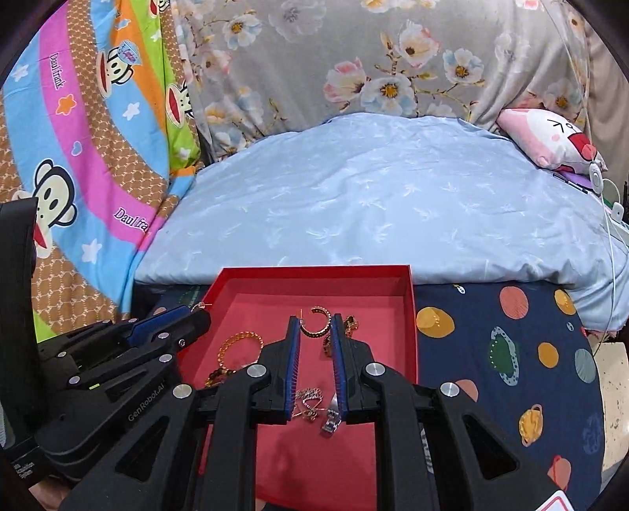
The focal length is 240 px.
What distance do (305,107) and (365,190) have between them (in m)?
0.657

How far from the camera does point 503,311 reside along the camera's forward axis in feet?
0.724

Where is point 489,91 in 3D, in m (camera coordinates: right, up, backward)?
(0.658, 0.656, -0.563)

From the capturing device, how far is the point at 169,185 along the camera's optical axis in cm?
61.0

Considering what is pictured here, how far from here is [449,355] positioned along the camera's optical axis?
207mm

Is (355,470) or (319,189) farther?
(319,189)

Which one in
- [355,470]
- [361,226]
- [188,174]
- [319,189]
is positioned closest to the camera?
[355,470]

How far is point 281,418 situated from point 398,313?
224 mm

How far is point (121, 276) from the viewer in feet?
1.225

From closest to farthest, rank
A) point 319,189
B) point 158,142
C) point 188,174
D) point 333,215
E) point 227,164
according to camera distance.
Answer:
point 333,215 → point 319,189 → point 158,142 → point 188,174 → point 227,164

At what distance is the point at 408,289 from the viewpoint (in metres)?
0.239

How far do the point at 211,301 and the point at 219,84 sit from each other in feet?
3.210

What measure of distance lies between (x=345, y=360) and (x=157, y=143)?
0.811m

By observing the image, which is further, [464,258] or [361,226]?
[361,226]

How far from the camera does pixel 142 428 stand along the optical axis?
0.141ft

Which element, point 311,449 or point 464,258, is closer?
point 311,449

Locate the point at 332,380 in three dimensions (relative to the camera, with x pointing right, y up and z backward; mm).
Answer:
(16, -114, -220)

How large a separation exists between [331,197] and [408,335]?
0.296m

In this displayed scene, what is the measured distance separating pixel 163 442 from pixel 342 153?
28.13 inches

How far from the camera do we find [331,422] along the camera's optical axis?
18.0 centimetres

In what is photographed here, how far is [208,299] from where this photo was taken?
282 mm

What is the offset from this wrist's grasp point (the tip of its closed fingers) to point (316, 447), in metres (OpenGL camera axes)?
(-0.001, -0.124, -0.040)

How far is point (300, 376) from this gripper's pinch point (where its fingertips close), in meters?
0.128

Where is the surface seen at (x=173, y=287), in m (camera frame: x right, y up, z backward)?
(-0.263, -0.043, -0.392)

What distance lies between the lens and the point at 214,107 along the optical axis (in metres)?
0.846

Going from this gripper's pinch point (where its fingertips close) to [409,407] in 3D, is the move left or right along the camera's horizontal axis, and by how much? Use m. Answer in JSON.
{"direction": "right", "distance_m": 0.025}

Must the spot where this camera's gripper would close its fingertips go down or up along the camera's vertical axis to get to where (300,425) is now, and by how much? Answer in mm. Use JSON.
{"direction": "down", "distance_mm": 111}
